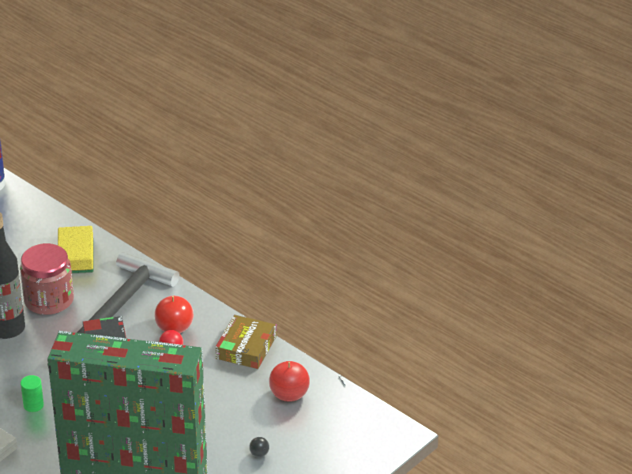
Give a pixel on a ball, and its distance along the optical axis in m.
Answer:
(259, 446), 2.834 m

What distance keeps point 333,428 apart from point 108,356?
0.44 meters

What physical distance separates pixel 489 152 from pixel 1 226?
1977 millimetres

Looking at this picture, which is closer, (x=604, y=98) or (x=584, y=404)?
(x=584, y=404)

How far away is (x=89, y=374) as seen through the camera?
2626mm

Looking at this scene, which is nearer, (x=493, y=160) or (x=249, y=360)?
(x=249, y=360)

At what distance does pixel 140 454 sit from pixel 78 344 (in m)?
0.19

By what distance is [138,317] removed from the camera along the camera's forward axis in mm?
3106

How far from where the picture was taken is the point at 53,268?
10.022 ft

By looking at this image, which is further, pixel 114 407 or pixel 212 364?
pixel 212 364

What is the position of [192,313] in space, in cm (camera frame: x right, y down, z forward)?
(-20.2, 12.5, 305.9)

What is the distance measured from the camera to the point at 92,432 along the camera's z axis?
2698 millimetres

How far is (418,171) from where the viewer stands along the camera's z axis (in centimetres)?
461.3

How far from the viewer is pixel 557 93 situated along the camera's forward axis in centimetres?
488.4

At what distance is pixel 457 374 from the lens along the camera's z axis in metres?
4.04

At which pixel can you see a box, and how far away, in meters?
[246, 341], 3.019 meters

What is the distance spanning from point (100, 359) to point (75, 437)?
0.515ft

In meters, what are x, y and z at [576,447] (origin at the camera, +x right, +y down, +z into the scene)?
(0.539, 0.436, 3.871)

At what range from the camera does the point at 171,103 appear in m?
4.84
